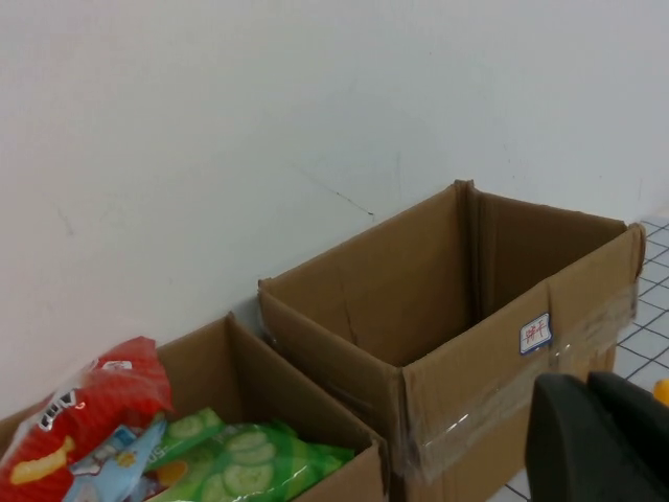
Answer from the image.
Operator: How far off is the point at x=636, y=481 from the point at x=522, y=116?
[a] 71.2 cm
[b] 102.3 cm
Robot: a
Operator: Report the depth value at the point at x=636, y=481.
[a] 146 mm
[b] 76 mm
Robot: b
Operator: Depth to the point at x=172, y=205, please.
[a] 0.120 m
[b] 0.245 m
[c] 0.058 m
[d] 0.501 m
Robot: d
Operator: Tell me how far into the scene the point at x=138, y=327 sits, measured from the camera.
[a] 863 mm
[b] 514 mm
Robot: b
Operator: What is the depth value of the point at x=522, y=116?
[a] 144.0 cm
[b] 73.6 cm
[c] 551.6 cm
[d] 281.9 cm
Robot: b
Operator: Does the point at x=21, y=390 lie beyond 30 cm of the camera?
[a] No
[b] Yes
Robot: b
